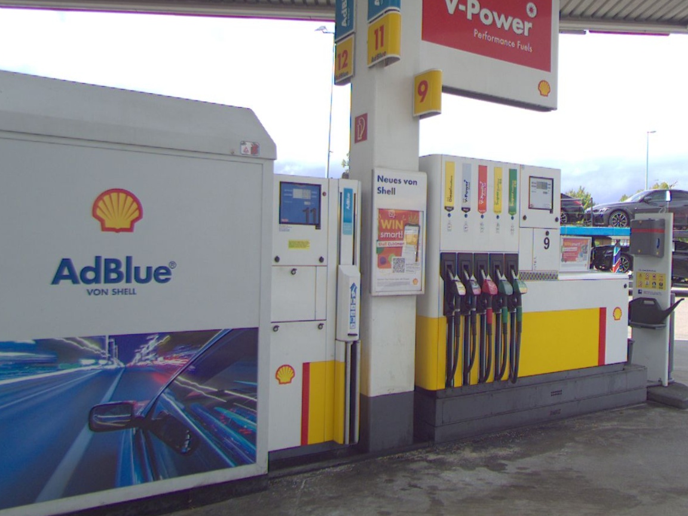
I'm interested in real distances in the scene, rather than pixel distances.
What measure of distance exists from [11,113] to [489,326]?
3517mm

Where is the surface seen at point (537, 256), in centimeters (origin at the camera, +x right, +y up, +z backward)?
(164, 1, -486)

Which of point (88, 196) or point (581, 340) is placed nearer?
point (88, 196)

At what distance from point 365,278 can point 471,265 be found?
0.93 metres

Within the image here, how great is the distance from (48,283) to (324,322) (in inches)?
65.0

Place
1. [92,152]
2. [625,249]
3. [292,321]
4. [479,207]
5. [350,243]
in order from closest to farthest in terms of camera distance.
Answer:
[92,152], [292,321], [350,243], [479,207], [625,249]

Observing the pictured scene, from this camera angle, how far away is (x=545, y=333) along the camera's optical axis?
16.3 ft

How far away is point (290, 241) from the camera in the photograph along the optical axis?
3.90 m

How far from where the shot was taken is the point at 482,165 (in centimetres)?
457

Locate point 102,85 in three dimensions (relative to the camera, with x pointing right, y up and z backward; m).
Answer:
(-1.29, 0.90, -3.30)

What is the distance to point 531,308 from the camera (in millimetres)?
4894

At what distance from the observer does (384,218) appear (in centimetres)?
422

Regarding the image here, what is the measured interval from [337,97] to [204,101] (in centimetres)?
100

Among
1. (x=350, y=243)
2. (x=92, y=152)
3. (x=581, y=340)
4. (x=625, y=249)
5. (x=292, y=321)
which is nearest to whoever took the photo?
(x=92, y=152)

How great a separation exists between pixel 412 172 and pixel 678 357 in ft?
19.4

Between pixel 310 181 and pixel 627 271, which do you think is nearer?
pixel 310 181

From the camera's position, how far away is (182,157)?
11.2 ft

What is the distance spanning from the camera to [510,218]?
15.7 ft

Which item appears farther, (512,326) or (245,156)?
(512,326)

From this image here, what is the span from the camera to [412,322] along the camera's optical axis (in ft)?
15.0

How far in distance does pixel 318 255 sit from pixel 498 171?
170 cm

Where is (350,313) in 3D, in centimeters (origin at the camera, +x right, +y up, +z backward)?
(6, -39, -431)

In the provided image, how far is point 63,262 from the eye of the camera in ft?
10.5
